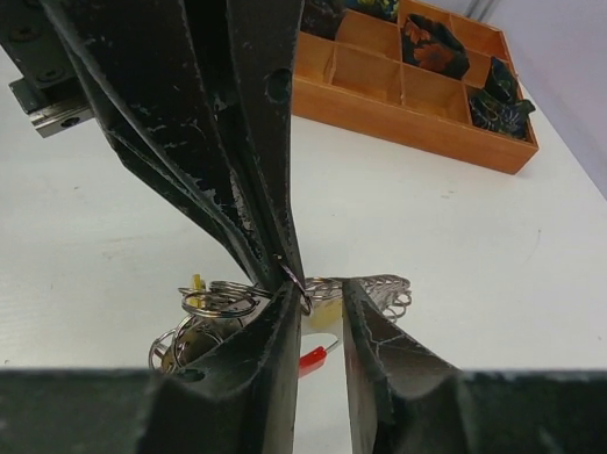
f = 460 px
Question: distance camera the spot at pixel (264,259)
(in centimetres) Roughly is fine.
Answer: Around 15 cm

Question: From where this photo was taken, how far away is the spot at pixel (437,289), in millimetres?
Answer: Around 426 mm

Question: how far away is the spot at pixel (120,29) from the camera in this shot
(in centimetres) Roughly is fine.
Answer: Around 8 cm

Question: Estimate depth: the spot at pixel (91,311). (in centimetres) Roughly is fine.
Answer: Around 34 cm

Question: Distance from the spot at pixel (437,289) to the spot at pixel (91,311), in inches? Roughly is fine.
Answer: Around 12 in

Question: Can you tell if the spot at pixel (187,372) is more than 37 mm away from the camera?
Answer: Yes

